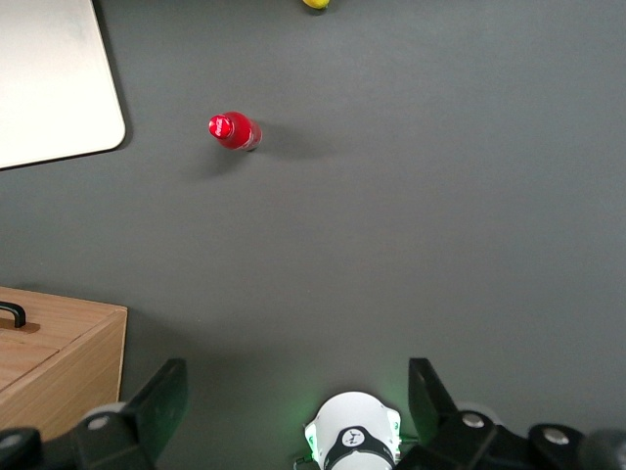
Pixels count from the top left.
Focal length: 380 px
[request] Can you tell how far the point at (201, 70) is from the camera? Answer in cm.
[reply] Estimated at 61.7 centimeters.
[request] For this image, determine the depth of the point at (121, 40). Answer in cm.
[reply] 60.4 centimeters from the camera.
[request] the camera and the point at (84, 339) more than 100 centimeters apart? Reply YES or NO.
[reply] NO
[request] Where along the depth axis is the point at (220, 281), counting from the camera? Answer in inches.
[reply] I'd estimate 27.1 inches.
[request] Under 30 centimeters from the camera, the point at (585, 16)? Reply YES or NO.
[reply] NO
